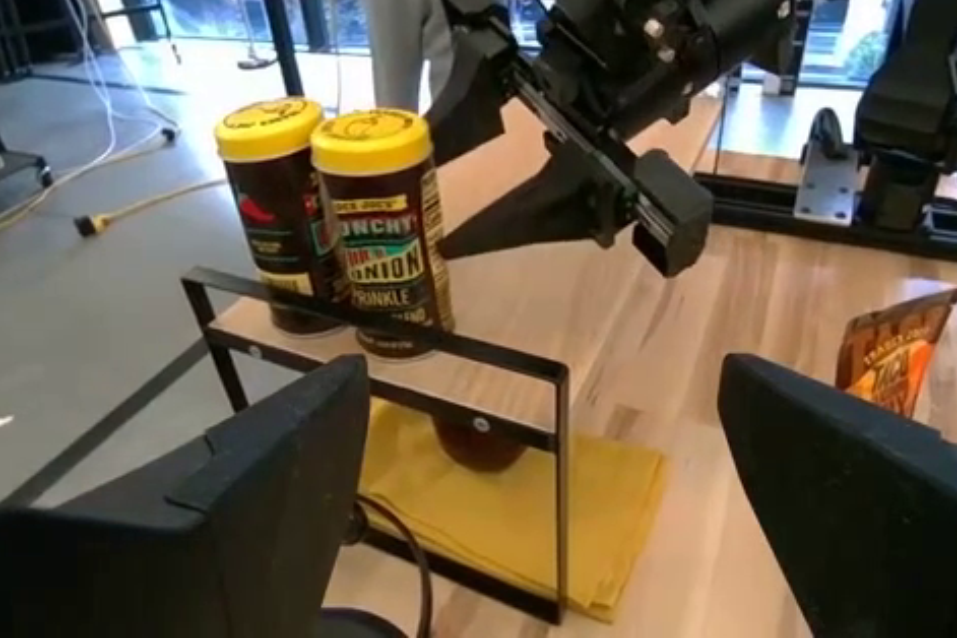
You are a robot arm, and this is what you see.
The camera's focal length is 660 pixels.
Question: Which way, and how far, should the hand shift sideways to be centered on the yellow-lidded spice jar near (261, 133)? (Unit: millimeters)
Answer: left 100 mm

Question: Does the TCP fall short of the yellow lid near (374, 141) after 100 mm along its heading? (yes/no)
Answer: yes

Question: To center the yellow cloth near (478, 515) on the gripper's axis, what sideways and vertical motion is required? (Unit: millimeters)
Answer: left 8 mm; down 218 mm

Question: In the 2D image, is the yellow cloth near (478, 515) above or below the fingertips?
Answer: below

